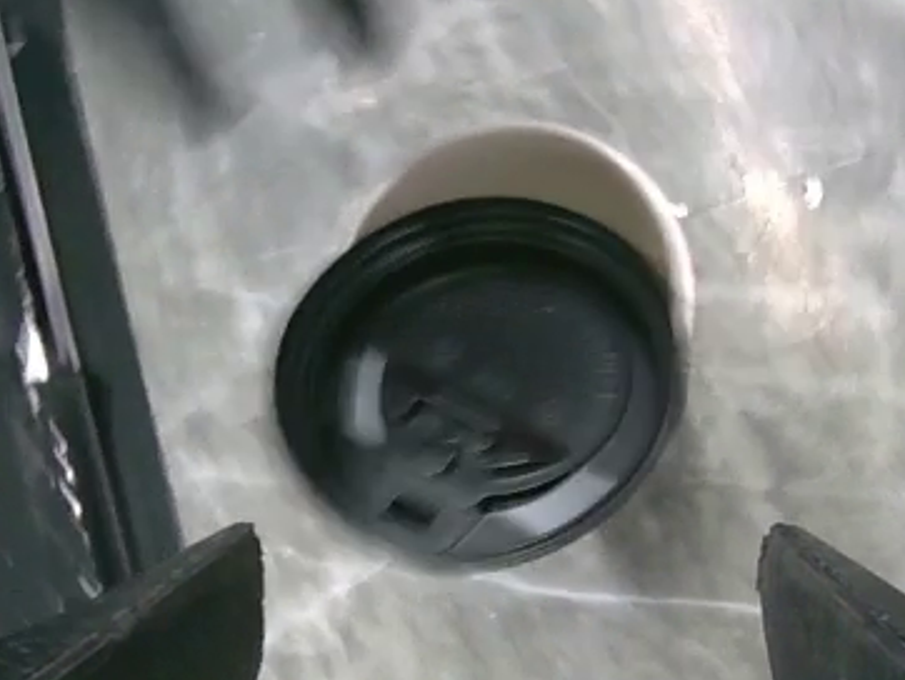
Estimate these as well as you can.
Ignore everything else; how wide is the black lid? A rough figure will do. 9 centimeters
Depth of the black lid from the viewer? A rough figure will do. 23 centimeters
